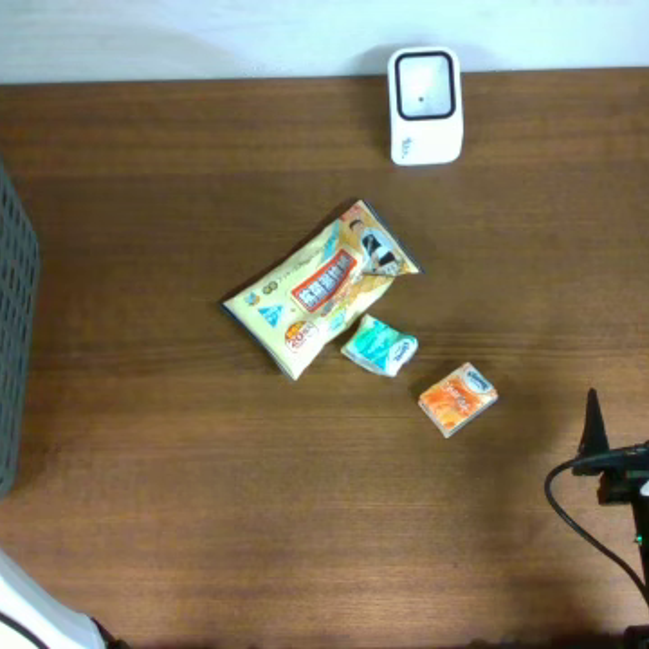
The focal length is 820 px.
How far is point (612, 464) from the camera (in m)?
0.709
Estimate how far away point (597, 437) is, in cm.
72.1
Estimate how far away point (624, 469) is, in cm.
70.1
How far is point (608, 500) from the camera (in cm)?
74.3
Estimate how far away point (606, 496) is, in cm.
73.3
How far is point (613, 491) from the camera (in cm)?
71.9
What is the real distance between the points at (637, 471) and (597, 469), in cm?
4.0
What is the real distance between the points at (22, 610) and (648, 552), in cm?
49.9
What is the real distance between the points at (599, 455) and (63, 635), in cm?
46.1
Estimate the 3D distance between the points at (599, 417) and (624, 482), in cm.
6.6
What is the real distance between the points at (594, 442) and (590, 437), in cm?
0.7
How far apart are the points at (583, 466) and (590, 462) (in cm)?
1.0
